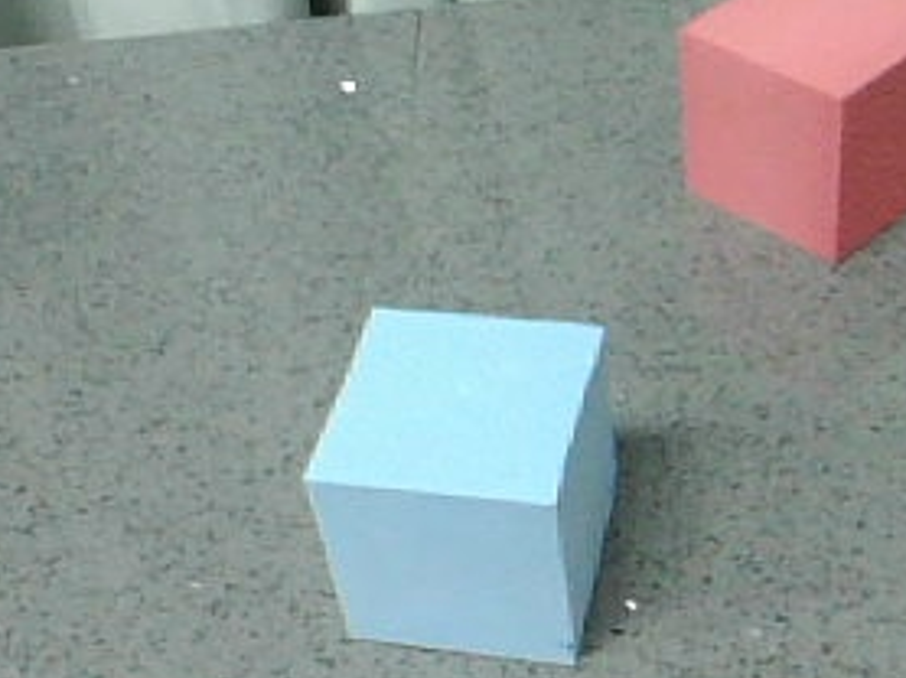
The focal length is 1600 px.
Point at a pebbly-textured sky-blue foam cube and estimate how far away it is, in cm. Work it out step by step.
Location: (457, 480)
Endpoints: (447, 646), (474, 314)
Size in the image = √((474 − 447)² + (646 − 314)²) = 333 px
True size ≈ 8.2 cm
Distance = focal length × true size / size in the image = 1600 × 8.2 / 333 = 39.4 cm
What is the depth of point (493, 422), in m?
0.37
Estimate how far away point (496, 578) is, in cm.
37.7
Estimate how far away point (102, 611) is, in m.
0.43
